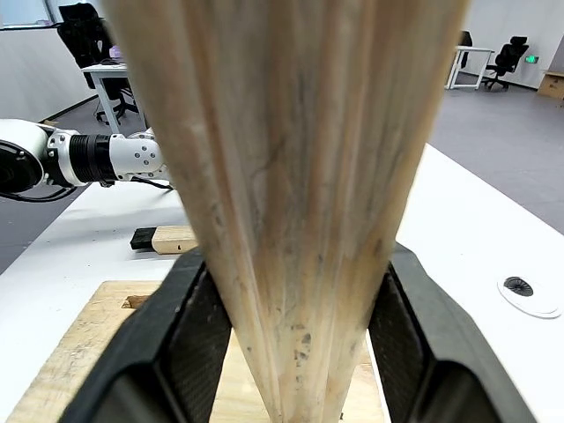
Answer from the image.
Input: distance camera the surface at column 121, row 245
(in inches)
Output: Approximately 14.2 inches
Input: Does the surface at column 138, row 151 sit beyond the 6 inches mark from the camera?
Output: Yep
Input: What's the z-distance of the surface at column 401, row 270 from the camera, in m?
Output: Approximately 0.065 metres
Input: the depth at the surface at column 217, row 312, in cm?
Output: Approximately 7.3 centimetres
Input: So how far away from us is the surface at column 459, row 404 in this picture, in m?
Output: Approximately 0.051 metres
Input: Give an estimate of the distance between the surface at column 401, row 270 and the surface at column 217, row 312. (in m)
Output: Approximately 0.049 metres
